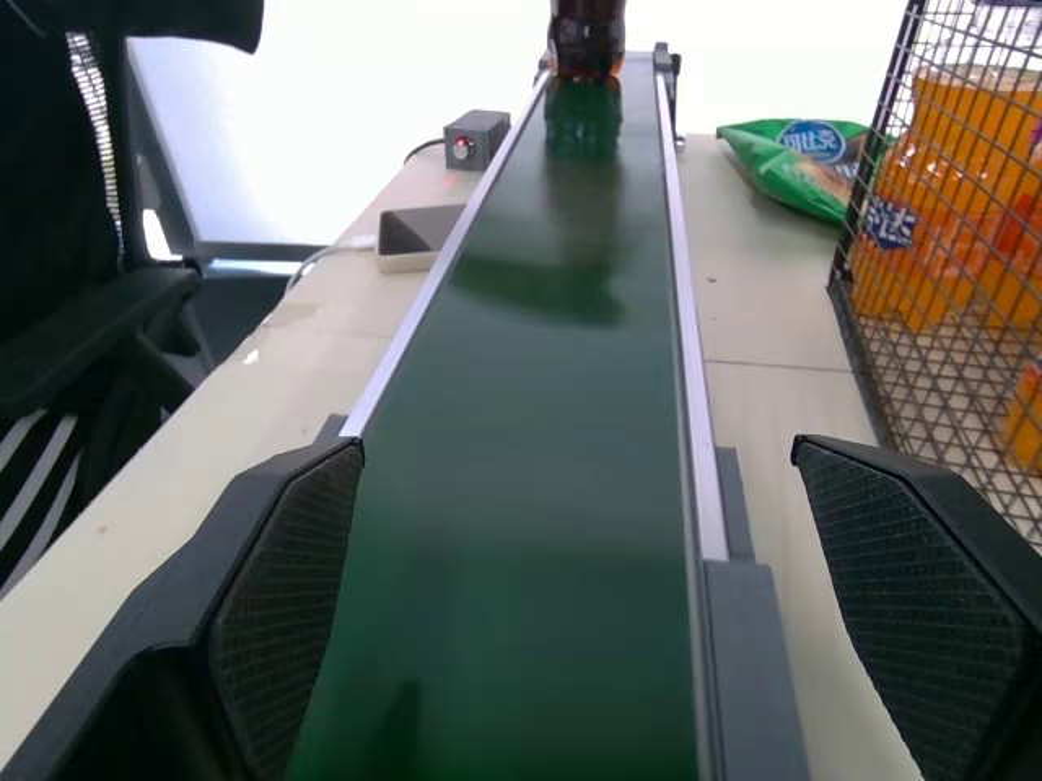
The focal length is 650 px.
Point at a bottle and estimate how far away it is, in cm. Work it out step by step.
Location: (573, 56)
Endpoints: (547, 41), (624, 41)
Apparent size = 624 - 547 = 77 px
Real size ≈ 6.1 cm
Distance from the camera = focal length * real size / apparent size = 650 * 6.1 / 77 = 51.5 cm
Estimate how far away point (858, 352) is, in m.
0.31
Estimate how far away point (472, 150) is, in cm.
54.3
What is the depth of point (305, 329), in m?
0.36
